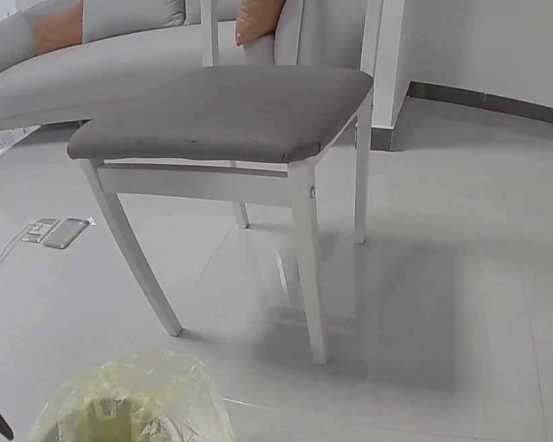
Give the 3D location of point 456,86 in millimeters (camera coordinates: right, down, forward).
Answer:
(903, -766, 1701)

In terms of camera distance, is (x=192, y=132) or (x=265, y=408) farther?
(x=265, y=408)

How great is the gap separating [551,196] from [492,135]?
0.517 metres

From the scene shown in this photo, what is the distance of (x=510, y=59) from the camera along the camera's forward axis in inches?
58.58

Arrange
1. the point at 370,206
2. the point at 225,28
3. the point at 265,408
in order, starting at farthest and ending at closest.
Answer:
the point at 225,28 → the point at 370,206 → the point at 265,408

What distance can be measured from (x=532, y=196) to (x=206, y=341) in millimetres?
1103

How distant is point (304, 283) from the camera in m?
0.515

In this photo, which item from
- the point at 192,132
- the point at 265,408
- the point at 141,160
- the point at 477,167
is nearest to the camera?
the point at 192,132

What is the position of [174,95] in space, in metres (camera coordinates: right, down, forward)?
(-0.165, -0.195, 0.571)

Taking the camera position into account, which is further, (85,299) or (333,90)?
(85,299)

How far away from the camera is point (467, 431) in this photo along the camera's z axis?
45.8cm

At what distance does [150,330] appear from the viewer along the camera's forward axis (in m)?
0.781

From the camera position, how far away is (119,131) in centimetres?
47.8

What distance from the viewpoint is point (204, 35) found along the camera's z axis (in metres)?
0.746

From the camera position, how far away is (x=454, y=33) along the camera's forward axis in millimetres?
1557

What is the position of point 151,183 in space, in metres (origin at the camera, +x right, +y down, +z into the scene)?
(-0.173, -0.053, 0.508)

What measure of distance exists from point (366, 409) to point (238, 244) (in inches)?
22.11

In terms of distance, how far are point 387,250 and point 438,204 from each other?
28.2cm

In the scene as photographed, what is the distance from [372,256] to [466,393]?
0.415 m

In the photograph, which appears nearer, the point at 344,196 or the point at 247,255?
the point at 247,255

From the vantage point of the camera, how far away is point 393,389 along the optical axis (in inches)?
21.96

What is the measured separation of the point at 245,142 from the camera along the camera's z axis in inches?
15.35

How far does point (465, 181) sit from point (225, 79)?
2.864 feet
